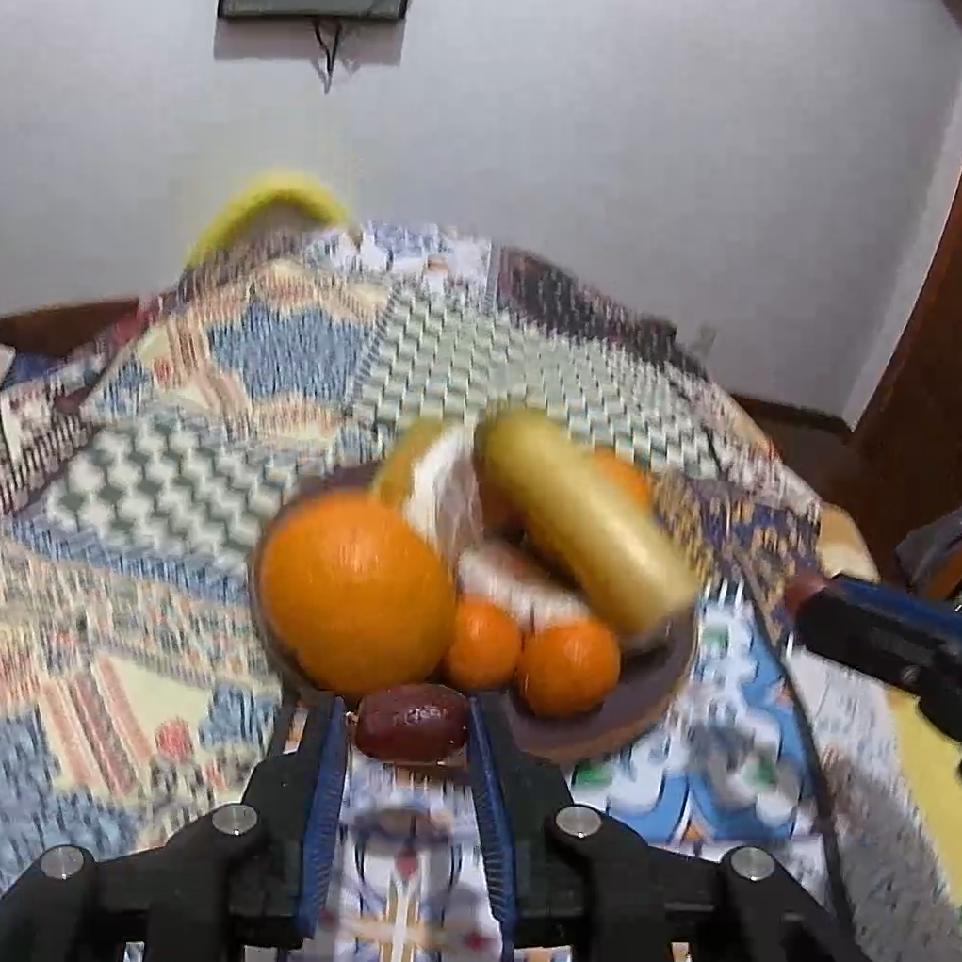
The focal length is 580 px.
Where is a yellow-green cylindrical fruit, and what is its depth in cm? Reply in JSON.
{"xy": [636, 579], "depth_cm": 19.4}
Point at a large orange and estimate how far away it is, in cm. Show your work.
Position in the image: (353, 592)
Endpoints: (288, 648), (425, 542)
Span in pixels = sqrt((425 - 288)**2 + (648 - 542)**2) = 173 px
Real span ~ 5.3 cm
Depth = focal length * real span / span in pixels = 580 * 5.3 / 173 = 17.8 cm
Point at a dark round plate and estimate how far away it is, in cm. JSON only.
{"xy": [646, 686], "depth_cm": 20.8}
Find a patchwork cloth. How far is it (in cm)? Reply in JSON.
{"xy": [24, 656], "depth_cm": 17.9}
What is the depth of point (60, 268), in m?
1.124
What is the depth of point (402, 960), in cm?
14.1
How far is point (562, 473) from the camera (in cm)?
21.4
